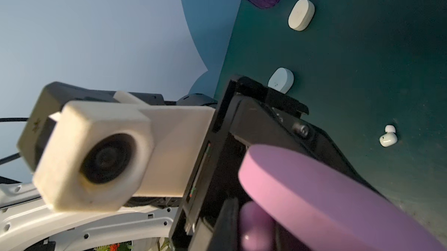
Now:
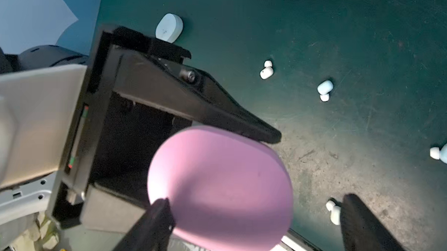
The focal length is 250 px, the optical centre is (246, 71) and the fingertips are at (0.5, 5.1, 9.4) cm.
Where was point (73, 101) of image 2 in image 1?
[201, 138]
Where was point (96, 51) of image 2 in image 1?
[223, 97]
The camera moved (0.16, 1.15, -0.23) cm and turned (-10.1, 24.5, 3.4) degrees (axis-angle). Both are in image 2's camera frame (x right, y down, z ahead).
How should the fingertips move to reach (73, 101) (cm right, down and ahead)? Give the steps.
In image 1: (201, 138)
Lens distortion: small, but non-square pixels can throw off triangulation
Depth: about 13.2 cm
Right of the camera = (x - centre x) * depth / focal length = (73 - 246) * 13.2 / 250 = -9.1 cm
Down from the camera = (y - centre y) * depth / focal length = (101 - 71) * 13.2 / 250 = 1.6 cm
From the fingertips = (right, down, depth) - fingertips = (-9.1, 1.6, 13.2) - (0.5, 5.1, 9.4) = (-9.6, -3.5, 3.8) cm
If I closed now, would that point be between the fingertips? no
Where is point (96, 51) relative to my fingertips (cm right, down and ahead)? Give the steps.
In image 1: (223, 97)
Lens distortion: small, but non-square pixels can throw off triangulation
Depth: about 13.7 cm
Right of the camera = (x - centre x) * depth / focal length = (96 - 246) * 13.7 / 250 = -8.2 cm
Down from the camera = (y - centre y) * depth / focal length = (51 - 71) * 13.7 / 250 = -1.1 cm
From the fingertips = (right, down, depth) - fingertips = (-8.2, -1.1, 13.7) - (0.5, 5.1, 9.4) = (-8.7, -6.2, 4.3) cm
If I closed now, would that point be between the fingertips? no
